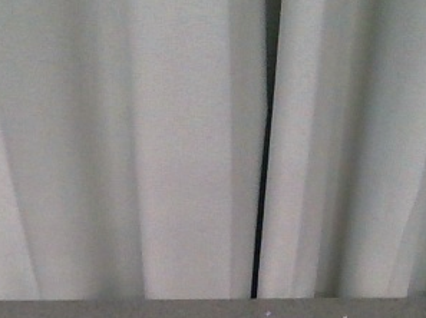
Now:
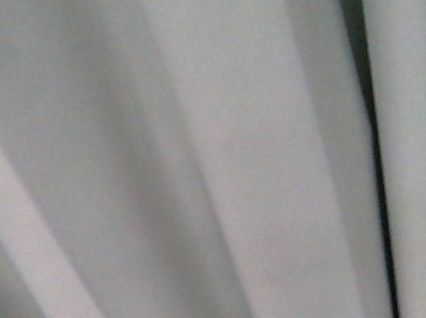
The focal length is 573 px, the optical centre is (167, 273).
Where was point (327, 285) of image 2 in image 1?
[209, 227]
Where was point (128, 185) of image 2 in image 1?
[73, 96]
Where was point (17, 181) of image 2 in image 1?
out of view
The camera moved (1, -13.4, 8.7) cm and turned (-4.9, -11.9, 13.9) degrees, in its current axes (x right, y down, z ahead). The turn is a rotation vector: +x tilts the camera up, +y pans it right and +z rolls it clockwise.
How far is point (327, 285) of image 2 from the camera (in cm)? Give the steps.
In image 1: (209, 227)
Lens distortion: small
With the camera's turn undone = (209, 227) rotated by (4.9, 11.9, -13.9) degrees = (313, 151)
Disparity in y = 151 - 285 = -134 px
Pixels from centre = 151 - 273 = -122 px
Depth = (focal length * move down - pixels from centre * move ahead) / disparity = (573 * (-13.4) - (-122) * 8.7) / (-134) = (-7678.2 - (-1061.4)) / (-134) = -6616.8 / (-134) = 49.4 cm
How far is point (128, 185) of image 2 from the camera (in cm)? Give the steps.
In image 1: (73, 96)
Lens distortion: small
With the camera's turn undone = (73, 96) rotated by (4.9, 11.9, -13.9) degrees = (145, 59)
Disparity in y = 59 - 185 = -126 px
Pixels from centre = 59 - 273 = -214 px
Depth = (focal length * move down - pixels from centre * move ahead) / disparity = (573 * (-13.4) - (-214) * 8.7) / (-126) = (-7678.2 - (-1861.8)) / (-126) = -5816.4 / (-126) = 46.2 cm
